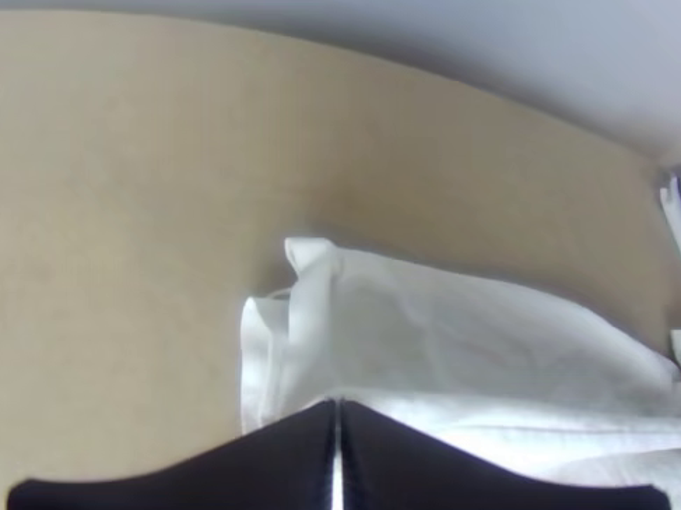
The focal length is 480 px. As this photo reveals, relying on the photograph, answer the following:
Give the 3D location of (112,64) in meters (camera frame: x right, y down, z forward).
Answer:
(-0.135, -0.116, 0.250)

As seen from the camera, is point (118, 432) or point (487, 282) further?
point (487, 282)

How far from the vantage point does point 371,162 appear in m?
0.309

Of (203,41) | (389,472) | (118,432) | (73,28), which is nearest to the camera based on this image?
(389,472)

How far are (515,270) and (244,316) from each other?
8.11 inches

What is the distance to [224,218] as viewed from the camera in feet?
0.782

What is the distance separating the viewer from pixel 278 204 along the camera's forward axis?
0.849 feet

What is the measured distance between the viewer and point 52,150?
0.684 feet

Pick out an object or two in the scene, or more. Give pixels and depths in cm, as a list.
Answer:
- t-shirt [494,337]: 28.1 cm

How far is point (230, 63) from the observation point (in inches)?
11.60

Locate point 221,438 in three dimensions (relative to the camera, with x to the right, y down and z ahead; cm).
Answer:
(-5.0, 7.6, 18.7)

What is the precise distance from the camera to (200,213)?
23.3 centimetres

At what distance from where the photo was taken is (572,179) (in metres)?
0.453

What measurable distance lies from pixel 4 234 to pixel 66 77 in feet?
0.346

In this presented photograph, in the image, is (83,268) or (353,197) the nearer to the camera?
(83,268)

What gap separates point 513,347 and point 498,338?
0.013 m

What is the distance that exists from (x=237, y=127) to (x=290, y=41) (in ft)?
0.365

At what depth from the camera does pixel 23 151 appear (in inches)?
7.88
